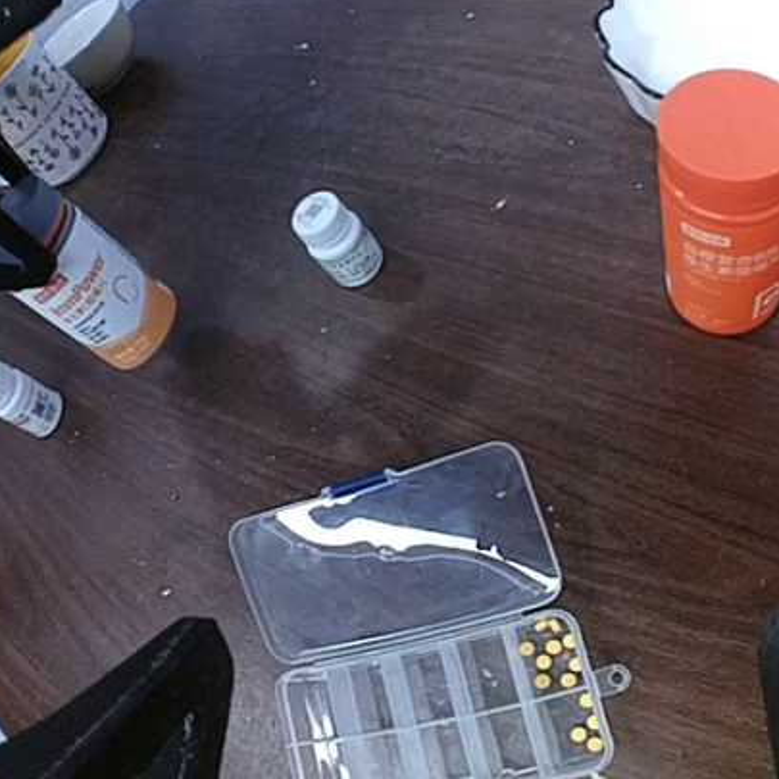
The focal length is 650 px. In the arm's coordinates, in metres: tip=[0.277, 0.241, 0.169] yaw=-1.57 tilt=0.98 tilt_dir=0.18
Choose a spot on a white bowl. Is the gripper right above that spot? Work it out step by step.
White bowl: at (716, 10)
Spot straight below the gripper: (607, 661)
Error right in the picture ≈ 0.107 m
Error up in the picture ≈ 0.323 m
Picture right, in the arm's axes = (cos(yaw), sin(yaw)) = (cos(-1.57), sin(-1.57)) = (0.001, -1.000)
Picture up, in the arm's axes = (-sin(yaw), cos(yaw)) = (1.000, 0.001)
Move = error right × picture right + error up × picture up = 0.107 × (0.001, -1.000) + 0.323 × (1.000, 0.001) = (0.323, -0.107) m
Goal = tip + move = (0.277, 0.241) + (0.323, -0.107) = (0.600, 0.134) m
Distance to move = √(0.323² + (-0.107)²) = 0.340 m
Lined up (within 0.02 m)? 0.340 ≥ 0.02, so no
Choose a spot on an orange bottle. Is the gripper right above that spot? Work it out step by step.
Orange bottle: at (733, 129)
Spot straight below the gripper: (607, 661)
Error right in the picture ≈ 0.068 m
Error up in the picture ≈ 0.146 m
Picture right, in the arm's axes = (cos(yaw), sin(yaw)) = (cos(-1.57), sin(-1.57)) = (0.001, -1.000)
Picture up, in the arm's axes = (-sin(yaw), cos(yaw)) = (1.000, 0.001)
Move = error right × picture right + error up × picture up = 0.068 × (0.001, -1.000) + 0.146 × (1.000, 0.001) = (0.146, -0.068) m
Goal = tip + move = (0.277, 0.241) + (0.146, -0.068) = (0.423, 0.173) m
Distance to move = √(0.146² + (-0.068)²) = 0.161 m
Lined up (within 0.02 m)? 0.161 ≥ 0.02, so no
